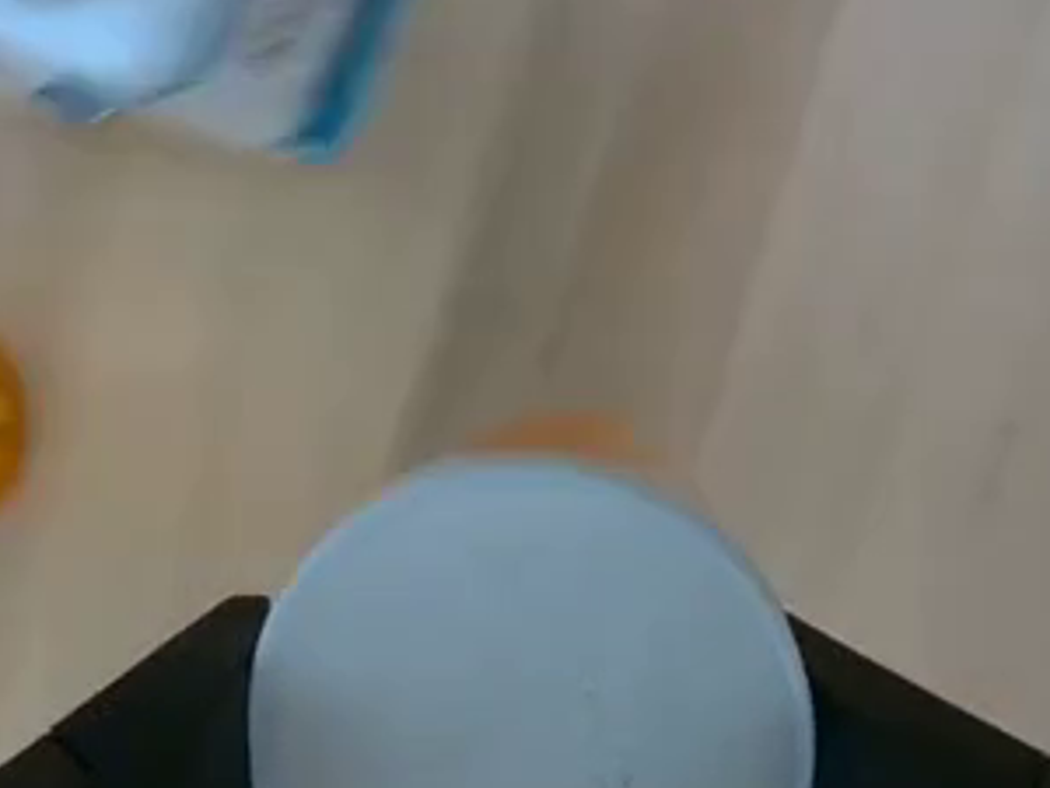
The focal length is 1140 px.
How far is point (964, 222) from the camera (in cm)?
29.2
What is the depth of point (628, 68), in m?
0.312
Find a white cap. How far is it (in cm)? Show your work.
Location: (537, 705)
Opposite edges: (253, 735), (810, 735)
Apparent size = 810 - 253 = 557 px
Real size: about 4.3 cm
Distance = focal length * real size / apparent size = 1140 * 4.3 / 557 = 8.8 cm
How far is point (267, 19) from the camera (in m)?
0.143
